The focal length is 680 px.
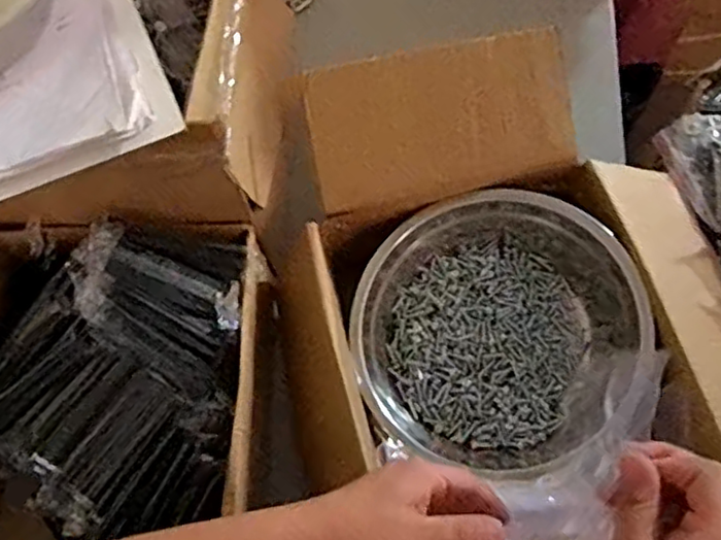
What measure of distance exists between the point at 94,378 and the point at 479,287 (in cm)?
35.5

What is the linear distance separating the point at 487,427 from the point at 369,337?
0.441ft

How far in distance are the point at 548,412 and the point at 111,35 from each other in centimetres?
48.3

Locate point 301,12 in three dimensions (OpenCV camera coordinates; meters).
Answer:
(-0.076, -0.330, 0.872)

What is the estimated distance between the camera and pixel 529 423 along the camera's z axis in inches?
23.76

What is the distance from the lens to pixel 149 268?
0.582 meters

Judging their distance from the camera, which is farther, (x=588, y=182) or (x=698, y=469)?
(x=588, y=182)

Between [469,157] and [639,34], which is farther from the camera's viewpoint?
[639,34]

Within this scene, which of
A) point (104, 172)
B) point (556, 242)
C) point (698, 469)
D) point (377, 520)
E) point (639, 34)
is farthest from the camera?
point (639, 34)

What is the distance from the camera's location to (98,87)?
0.508 meters

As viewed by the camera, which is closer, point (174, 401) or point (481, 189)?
point (174, 401)

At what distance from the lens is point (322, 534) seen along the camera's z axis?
1.335ft

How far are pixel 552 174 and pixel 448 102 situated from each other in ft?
0.385

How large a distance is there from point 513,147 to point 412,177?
9.7 cm

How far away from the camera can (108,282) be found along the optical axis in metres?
0.575

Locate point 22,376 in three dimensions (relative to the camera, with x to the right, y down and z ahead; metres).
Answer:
(-0.288, 0.091, 0.578)

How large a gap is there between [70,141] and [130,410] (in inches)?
8.91

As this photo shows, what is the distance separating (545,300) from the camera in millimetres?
650

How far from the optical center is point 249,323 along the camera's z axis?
584 mm

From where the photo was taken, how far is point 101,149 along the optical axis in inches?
19.32

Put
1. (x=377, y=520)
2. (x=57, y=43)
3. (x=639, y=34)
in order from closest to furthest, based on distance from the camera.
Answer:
(x=377, y=520) → (x=57, y=43) → (x=639, y=34)

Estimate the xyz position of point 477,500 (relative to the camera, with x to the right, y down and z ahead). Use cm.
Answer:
(7.8, 15.3, 45.3)

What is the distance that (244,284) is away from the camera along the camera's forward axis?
0.583 meters
